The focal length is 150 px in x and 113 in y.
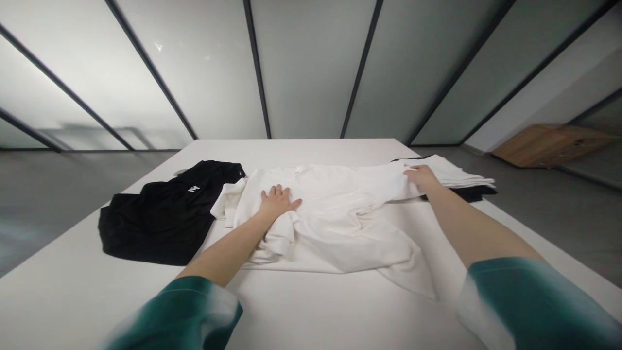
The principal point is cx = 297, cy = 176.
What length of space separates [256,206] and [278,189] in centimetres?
10.2

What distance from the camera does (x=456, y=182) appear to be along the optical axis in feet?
1.48

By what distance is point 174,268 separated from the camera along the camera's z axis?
0.30 metres

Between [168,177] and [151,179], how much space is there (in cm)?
6.4

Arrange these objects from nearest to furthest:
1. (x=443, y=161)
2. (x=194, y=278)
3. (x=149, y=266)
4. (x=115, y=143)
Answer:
1. (x=194, y=278)
2. (x=149, y=266)
3. (x=443, y=161)
4. (x=115, y=143)

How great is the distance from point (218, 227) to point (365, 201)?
437mm

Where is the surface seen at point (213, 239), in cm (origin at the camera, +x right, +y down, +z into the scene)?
(-20.9, 20.9, 37.6)

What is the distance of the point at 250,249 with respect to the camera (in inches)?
12.84

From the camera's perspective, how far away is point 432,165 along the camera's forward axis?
1.775 ft

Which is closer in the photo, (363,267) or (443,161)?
(363,267)

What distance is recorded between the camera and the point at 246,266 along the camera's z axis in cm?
31.8

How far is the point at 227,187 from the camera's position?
1.496 ft

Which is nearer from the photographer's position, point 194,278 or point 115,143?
point 194,278

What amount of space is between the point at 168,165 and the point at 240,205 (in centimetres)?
50.3

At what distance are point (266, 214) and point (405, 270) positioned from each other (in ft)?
1.09

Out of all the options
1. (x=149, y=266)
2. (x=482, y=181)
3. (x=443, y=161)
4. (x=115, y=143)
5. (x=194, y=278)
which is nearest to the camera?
(x=194, y=278)

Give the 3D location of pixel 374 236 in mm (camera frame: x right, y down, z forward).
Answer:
(181, 189, 357)

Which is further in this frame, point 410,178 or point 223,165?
point 223,165

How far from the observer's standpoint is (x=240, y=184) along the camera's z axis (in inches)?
20.00

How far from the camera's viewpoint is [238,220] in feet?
1.31

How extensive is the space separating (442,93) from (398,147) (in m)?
1.68

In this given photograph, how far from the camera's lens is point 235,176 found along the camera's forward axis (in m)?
0.59

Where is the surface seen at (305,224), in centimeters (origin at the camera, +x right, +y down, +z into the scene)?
(1.8, 15.7, 36.7)
